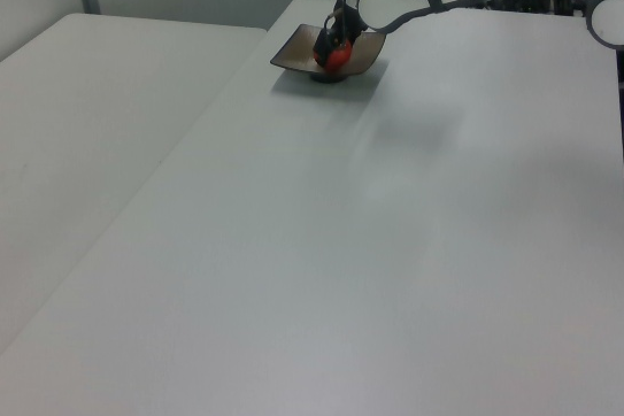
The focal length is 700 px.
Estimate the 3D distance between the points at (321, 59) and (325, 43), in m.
0.066
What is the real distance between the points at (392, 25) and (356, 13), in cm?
17.3
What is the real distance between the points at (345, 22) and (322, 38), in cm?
5.7
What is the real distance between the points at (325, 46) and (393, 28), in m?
0.228
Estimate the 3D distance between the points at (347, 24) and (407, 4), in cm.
24.3
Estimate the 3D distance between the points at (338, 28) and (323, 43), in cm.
4.2
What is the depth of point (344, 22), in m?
1.395
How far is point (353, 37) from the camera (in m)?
1.510
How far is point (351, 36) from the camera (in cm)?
151.3
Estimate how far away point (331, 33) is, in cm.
140.0
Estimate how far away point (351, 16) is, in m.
1.377
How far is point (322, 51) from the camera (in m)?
1.435
